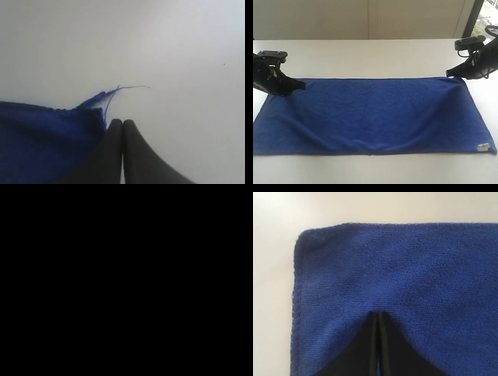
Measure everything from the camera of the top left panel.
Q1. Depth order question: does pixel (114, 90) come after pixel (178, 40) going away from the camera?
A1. No.

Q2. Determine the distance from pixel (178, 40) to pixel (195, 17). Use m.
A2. 0.035m.

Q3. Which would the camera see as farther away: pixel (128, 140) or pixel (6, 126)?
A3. Pixel (6, 126).

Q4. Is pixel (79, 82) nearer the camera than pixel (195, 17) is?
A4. Yes.

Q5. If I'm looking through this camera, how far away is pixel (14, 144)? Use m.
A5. 0.131m.

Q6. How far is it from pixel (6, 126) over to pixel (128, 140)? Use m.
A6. 0.093m.

